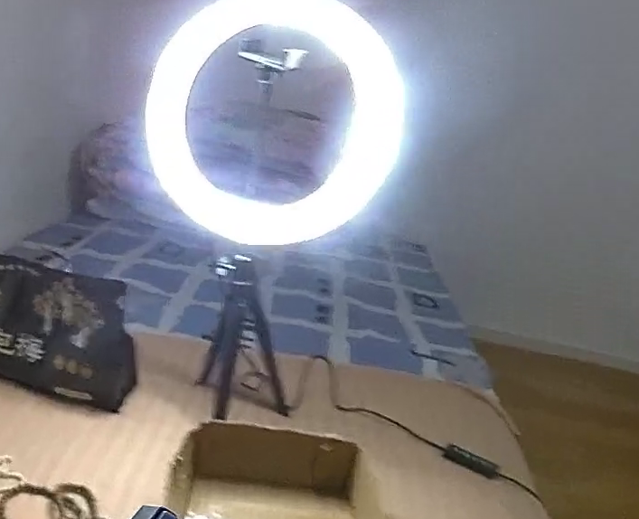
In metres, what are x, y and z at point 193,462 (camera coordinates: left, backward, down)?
(0.123, -0.491, 0.185)

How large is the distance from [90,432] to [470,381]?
585 millimetres

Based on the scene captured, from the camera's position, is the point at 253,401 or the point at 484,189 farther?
the point at 484,189

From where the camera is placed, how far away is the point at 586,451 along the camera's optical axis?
132.1cm

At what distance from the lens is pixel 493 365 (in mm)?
1769

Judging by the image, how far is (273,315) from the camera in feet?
3.223

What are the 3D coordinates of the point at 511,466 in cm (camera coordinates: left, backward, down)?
(-23.4, -62.6, 25.4)

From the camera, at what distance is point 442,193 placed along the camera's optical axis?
1800mm

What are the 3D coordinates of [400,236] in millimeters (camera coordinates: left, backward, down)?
(-268, -1844, -78)

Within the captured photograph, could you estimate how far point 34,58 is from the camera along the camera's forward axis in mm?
1008

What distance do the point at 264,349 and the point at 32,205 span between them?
846 millimetres

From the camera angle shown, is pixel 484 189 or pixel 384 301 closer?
pixel 384 301

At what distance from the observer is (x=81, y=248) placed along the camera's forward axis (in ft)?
3.708

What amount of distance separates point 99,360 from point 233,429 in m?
0.186

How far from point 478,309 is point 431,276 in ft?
1.721

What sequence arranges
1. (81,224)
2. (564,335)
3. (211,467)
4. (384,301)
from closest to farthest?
(211,467) → (384,301) → (81,224) → (564,335)

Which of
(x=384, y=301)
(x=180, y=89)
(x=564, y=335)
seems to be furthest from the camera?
(x=564, y=335)

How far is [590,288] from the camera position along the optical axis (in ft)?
6.076

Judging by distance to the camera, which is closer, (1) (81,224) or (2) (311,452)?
(2) (311,452)

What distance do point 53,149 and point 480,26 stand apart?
4.266 ft

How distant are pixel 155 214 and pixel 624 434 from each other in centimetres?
147.5

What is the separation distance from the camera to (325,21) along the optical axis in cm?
49.8

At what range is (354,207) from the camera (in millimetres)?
535
